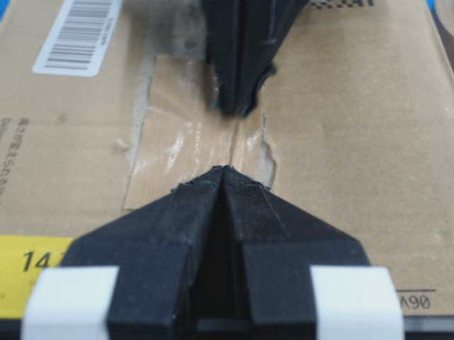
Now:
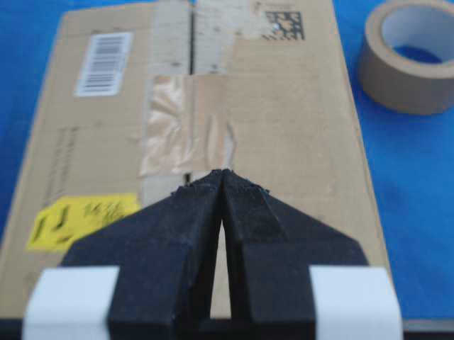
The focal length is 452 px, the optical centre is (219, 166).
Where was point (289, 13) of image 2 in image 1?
out of view
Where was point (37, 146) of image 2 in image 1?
out of view
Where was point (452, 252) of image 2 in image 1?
out of view
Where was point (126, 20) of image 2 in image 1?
out of view
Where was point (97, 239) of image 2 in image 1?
on the gripper
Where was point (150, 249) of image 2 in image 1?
on the gripper
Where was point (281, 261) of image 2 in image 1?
on the gripper
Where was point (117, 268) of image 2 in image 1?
on the gripper
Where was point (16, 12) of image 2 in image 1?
out of view
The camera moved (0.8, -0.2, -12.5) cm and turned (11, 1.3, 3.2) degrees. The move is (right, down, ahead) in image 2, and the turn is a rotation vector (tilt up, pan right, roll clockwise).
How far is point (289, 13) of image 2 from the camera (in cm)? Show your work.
Same point in image 1: out of view, so can't triangulate
Depth by eye ≈ 30.7 cm
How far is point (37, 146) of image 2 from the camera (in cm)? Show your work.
Same point in image 1: out of view, so can't triangulate
Depth by eye ≈ 26.4 cm
